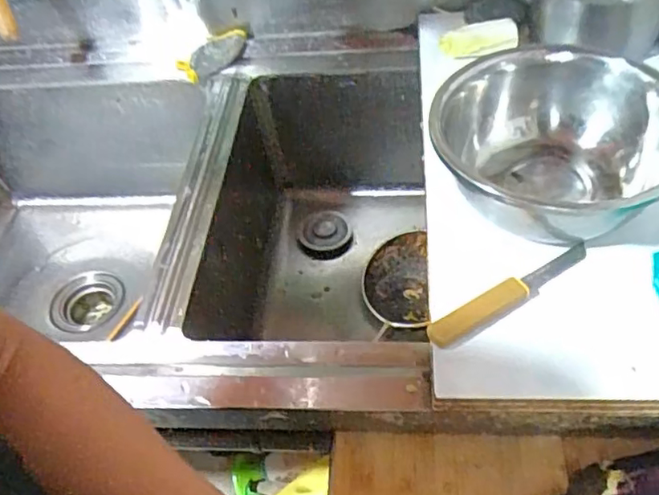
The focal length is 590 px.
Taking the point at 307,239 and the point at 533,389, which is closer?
the point at 533,389

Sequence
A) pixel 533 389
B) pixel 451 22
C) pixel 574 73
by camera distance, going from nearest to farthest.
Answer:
pixel 533 389 → pixel 574 73 → pixel 451 22

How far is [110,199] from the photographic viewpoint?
1.04 metres

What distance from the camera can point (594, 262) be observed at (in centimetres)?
53.4

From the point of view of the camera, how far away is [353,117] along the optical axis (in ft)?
3.04

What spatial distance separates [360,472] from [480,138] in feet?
1.15

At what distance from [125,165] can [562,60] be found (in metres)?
0.70

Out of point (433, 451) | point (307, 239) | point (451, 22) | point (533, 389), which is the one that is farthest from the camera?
point (307, 239)

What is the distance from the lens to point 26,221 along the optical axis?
105.0 centimetres

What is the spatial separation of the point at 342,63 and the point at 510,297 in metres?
0.50

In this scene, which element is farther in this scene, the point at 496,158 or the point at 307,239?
the point at 307,239

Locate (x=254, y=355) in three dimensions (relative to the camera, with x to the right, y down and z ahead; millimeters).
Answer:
(-70, 102, 548)

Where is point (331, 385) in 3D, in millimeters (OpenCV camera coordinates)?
(2, 122, 511)

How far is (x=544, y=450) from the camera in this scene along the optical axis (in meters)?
0.50

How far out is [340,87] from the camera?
2.846 feet

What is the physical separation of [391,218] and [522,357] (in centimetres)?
50.8

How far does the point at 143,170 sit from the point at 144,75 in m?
0.15

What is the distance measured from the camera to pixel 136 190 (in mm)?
1039

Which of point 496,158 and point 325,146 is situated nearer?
point 496,158

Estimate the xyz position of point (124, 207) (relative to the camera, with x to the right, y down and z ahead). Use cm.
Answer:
(-35.6, -6.7, 105.0)

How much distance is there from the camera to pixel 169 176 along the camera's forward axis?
1.01 meters

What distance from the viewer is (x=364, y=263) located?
35.61 inches

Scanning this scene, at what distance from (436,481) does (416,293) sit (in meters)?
0.39
